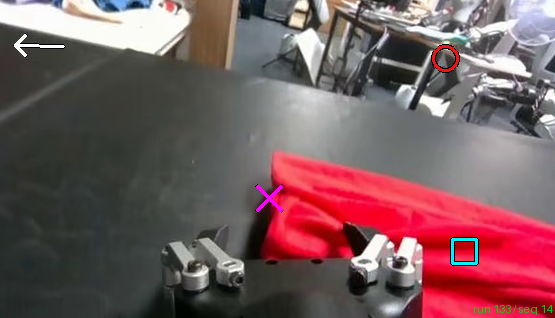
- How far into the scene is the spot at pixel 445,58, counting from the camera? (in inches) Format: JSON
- {"result_in": 112.0}
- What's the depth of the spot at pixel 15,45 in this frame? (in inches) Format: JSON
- {"result_in": 17.1}
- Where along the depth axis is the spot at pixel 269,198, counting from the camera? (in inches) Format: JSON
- {"result_in": 11.1}
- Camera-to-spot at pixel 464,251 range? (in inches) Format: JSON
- {"result_in": 10.0}
